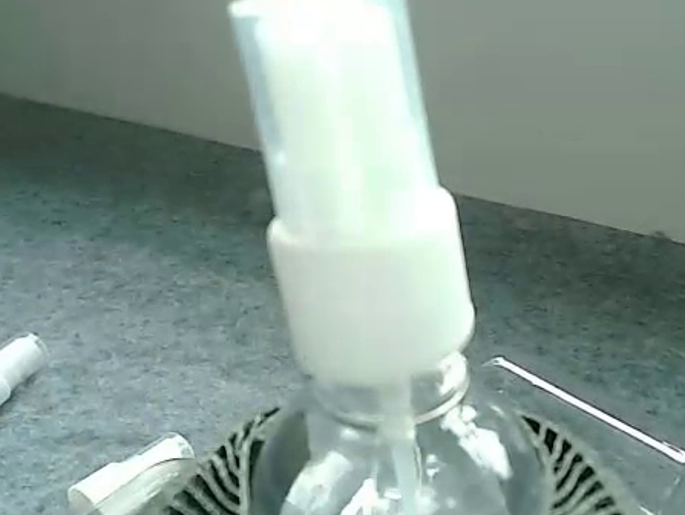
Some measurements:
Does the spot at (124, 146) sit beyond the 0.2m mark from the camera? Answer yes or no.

yes

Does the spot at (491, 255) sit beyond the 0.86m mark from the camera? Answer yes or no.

no

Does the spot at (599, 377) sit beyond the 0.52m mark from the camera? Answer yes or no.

no

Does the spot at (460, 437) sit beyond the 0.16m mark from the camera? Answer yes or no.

no

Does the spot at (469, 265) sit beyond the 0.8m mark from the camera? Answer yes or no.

no

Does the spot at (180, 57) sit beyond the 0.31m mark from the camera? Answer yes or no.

yes

